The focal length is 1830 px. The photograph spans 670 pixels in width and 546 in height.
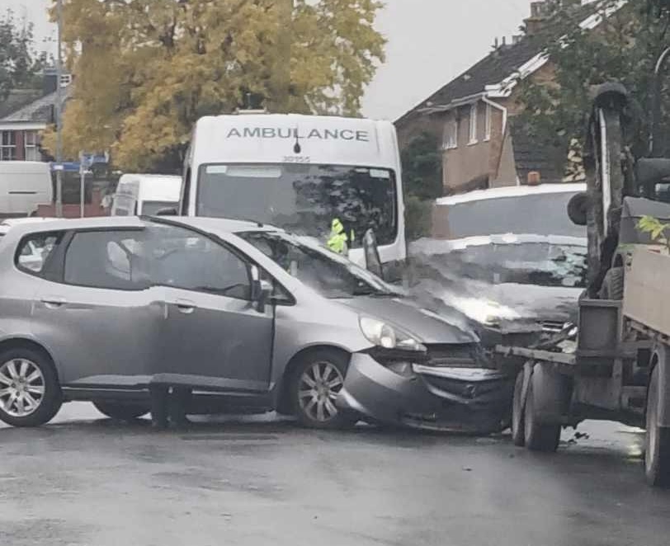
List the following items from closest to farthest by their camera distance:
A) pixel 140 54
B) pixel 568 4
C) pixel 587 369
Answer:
pixel 587 369
pixel 568 4
pixel 140 54

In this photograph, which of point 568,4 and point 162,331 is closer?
point 162,331

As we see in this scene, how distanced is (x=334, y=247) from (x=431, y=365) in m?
5.14

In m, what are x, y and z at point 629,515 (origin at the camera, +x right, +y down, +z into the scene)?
(1.60, 1.32, 9.94)

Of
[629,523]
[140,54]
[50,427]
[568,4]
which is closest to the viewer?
[629,523]

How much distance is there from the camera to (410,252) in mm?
20031

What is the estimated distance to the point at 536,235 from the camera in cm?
1772

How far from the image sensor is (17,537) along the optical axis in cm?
895

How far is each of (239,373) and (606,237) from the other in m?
2.99

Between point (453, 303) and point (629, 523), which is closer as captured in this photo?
point (629, 523)

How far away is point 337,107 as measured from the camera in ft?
176

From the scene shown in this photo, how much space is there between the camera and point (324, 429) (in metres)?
14.0

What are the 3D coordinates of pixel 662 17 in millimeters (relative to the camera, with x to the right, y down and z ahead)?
(2802, -2187, 15703)

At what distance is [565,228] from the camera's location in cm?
1827

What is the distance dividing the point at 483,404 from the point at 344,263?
183 cm

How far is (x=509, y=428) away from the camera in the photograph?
1456 cm

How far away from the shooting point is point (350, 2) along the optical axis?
53.2 meters

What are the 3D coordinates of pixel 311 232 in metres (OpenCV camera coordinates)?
(-0.25, -0.43, 19.28)

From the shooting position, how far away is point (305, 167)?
1969cm

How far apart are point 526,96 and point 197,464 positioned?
1198 centimetres

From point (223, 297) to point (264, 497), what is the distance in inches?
157

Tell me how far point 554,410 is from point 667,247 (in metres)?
2.72

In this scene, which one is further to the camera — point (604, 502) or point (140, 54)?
point (140, 54)
